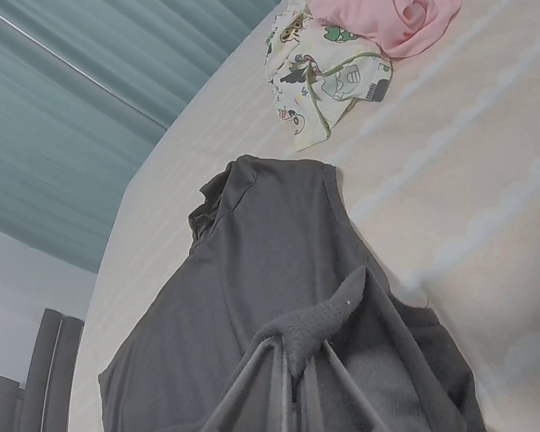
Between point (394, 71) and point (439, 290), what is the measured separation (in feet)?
0.79

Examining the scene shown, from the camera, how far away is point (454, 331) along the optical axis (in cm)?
13.1

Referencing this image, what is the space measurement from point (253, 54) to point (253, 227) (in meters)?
0.68

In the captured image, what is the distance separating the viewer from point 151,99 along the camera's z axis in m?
1.47

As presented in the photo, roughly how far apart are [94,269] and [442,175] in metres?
2.84

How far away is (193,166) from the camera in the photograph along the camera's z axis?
24.31 inches

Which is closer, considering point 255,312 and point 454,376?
point 454,376

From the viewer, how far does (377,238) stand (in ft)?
0.65

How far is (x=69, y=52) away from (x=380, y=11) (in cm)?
170.1

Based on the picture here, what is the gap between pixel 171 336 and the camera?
1.144 ft

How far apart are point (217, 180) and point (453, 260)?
322 mm

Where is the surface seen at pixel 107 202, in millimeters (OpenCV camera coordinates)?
(-1244, -92, 1901)

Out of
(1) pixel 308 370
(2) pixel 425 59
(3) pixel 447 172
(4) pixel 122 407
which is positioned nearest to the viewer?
(1) pixel 308 370

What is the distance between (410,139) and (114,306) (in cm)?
73.4

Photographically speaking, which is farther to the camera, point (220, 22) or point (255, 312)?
point (220, 22)

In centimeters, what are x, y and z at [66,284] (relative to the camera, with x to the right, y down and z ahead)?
(-178.0, 61.7, 203.4)

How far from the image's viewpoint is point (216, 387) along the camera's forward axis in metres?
0.24

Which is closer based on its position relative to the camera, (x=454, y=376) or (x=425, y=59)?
(x=454, y=376)

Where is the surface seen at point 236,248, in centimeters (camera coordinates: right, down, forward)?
(-4.0, 3.8, 32.2)

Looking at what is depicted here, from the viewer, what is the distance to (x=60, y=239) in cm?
200.2

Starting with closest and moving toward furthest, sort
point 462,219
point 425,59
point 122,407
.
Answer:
point 462,219
point 425,59
point 122,407

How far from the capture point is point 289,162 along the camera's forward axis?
0.30m

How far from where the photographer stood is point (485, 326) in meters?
0.12
